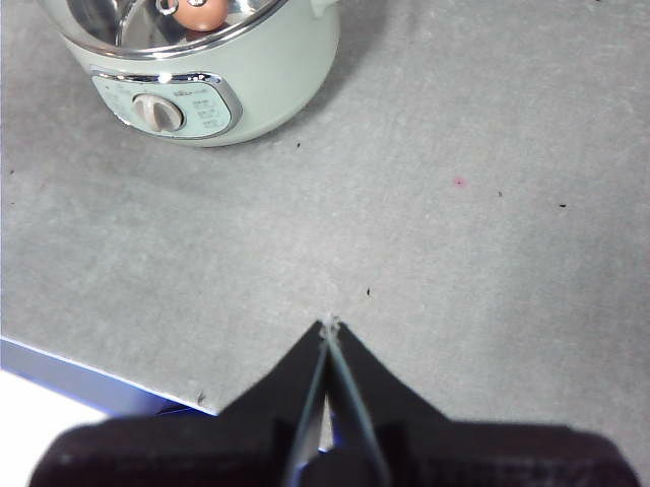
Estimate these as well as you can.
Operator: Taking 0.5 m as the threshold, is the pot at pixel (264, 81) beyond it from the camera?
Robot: nope
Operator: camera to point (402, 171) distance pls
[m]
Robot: 0.430 m
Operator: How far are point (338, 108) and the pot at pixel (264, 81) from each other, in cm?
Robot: 10.5 cm
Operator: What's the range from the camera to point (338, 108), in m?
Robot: 0.463 m
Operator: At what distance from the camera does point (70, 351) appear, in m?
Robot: 0.400 m
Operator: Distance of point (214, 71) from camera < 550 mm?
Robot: yep
